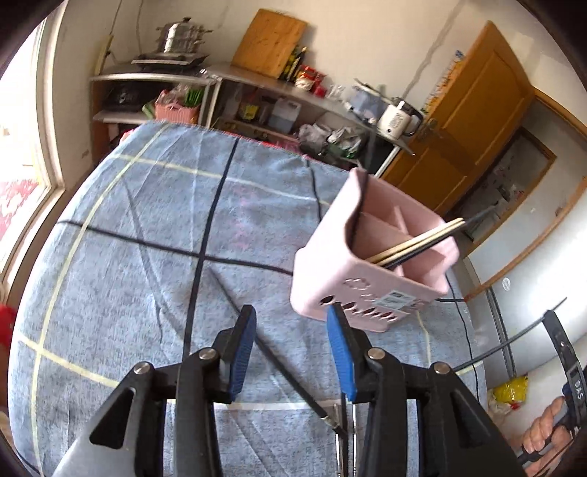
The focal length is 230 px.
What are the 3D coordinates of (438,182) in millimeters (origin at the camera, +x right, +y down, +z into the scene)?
(1104, -519, 1355)

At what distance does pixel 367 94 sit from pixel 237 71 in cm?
73.1

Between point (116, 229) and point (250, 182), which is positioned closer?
point (116, 229)

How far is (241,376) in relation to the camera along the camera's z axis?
0.077 meters

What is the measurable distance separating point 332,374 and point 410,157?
143.1cm

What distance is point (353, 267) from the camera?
177 mm

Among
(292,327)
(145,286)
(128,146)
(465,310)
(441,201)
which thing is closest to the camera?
(145,286)

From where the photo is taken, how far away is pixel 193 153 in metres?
0.338

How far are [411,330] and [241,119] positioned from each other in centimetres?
137.4

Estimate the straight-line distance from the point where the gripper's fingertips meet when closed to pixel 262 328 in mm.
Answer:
98

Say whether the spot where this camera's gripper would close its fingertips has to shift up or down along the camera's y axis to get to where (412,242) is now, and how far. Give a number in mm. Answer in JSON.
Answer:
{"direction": "up", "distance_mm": 44}

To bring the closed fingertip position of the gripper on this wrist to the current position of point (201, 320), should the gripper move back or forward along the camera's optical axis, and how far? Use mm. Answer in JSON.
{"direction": "forward", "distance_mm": 66}

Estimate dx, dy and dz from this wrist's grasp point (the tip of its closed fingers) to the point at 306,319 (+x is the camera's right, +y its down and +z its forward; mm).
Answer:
(19, 40, 113)

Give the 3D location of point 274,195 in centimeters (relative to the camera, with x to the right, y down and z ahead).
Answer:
(-2.5, -9.0, 34.8)

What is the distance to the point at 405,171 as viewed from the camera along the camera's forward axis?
1.298 m

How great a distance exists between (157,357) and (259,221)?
0.686 ft

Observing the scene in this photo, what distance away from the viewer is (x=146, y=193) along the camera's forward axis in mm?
251

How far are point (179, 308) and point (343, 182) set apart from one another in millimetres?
404

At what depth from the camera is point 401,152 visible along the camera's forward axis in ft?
3.899

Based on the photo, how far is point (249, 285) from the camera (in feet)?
0.784

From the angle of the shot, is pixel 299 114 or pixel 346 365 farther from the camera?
pixel 299 114

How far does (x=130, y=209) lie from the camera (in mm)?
227

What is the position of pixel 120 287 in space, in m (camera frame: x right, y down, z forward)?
(-0.168, 0.035, 0.176)

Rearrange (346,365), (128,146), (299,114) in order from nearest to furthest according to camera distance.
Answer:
(346,365) → (128,146) → (299,114)

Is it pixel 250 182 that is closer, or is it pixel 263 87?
pixel 250 182

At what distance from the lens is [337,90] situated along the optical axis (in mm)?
1114

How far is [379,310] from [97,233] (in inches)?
13.36
